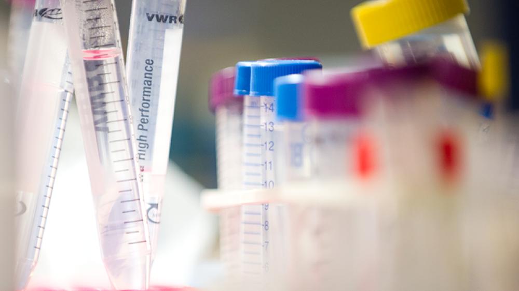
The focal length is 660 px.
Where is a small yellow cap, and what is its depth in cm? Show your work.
Position in the image: (494, 70)
Opposite edges: (494, 40), (494, 101)
Span in the image = 101 − 40 = 61 px
Real span ≈ 1.5 cm
Depth = focal length × real span ÷ span in the image = 660 × 1.5 ÷ 61 = 16.2 cm
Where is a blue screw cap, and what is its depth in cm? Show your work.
Position in the image: (275, 71)
Opposite edges: (250, 82), (318, 61)
Span in the image = √((318 − 250)² + (82 − 61)²) = 71 px
Real span ≈ 2.1 cm
Depth = focal length × real span ÷ span in the image = 660 × 2.1 ÷ 71 = 19.5 cm
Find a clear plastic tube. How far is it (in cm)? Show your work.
Position in the image: (252, 184)
Opposite edges: (252, 97), (252, 288)
Span in the image = 288 − 97 = 191 px
Real span ≈ 6.2 cm
Depth = focal length × real span ÷ span in the image = 660 × 6.2 ÷ 191 = 21.4 cm
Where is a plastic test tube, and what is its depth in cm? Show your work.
Position in the image: (269, 158)
Opposite edges: (267, 285), (275, 60)
Span in the image = √((275 − 267)² + (285 − 60)²) = 225 px
Real span ≈ 6.9 cm
Depth = focal length × real span ÷ span in the image = 660 × 6.9 ÷ 225 = 20.2 cm
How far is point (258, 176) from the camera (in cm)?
21.5
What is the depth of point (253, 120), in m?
0.218
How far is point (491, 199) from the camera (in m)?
0.161
